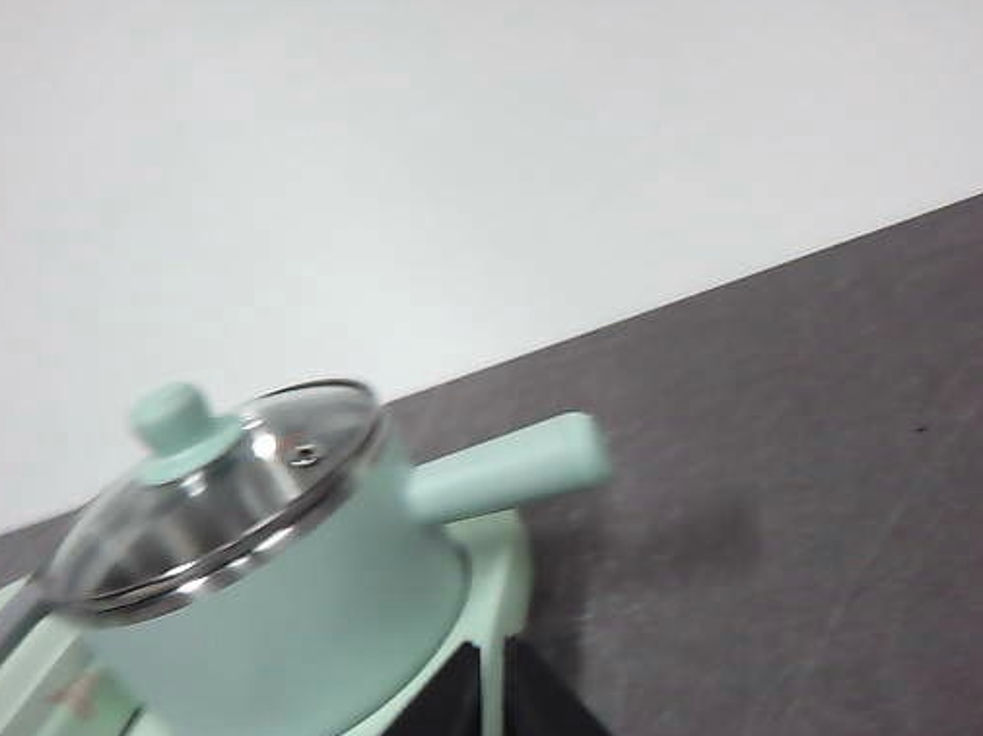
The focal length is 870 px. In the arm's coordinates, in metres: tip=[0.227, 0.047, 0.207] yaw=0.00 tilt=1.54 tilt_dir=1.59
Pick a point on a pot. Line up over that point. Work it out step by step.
Pot: at (263, 579)
Spot straight below the gripper: below the picture
Offset right in the picture ≈ -0.111 m
Offset up in the picture ≈ 0.168 m
Picture right, in the arm's axes = (cos(yaw), sin(yaw)) = (cos(0.00), sin(0.00)) = (1.000, 0.000)
Picture up, in the arm's axes = (-sin(yaw), cos(yaw)) = (0.000, 1.000)
Move = offset right × picture right + offset up × picture up = -0.111 × (1.000, 0.000) + 0.168 × (0.000, 1.000) = (-0.111, 0.168) m
Target = tip + move = (0.227, 0.047) + (-0.111, 0.168) = (0.116, 0.215) m
Length of the move = √((-0.111)² + 0.168²) = 0.201 m
Lined up before moving (within 0.02 m)? 0.201 ≥ 0.02, so no
